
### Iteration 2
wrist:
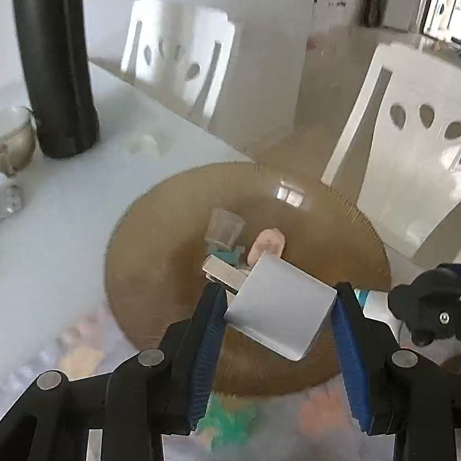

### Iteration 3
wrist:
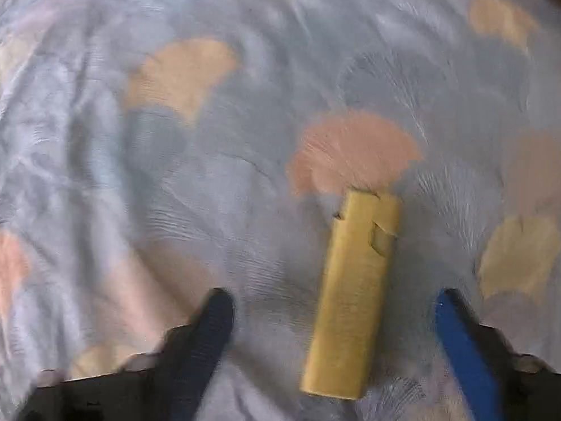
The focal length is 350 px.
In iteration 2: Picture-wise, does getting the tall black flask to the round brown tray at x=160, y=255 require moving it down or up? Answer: Down.
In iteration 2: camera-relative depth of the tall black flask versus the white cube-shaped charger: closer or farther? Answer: Farther.
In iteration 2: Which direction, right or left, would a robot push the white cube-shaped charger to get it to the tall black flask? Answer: Left.
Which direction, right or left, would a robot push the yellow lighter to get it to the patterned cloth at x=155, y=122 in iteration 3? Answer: Left.
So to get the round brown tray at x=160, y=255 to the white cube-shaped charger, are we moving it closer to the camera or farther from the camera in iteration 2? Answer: Closer.
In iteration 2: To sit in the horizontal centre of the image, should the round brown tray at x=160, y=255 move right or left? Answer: Right.
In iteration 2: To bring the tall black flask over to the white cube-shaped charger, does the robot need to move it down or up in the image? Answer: Down.
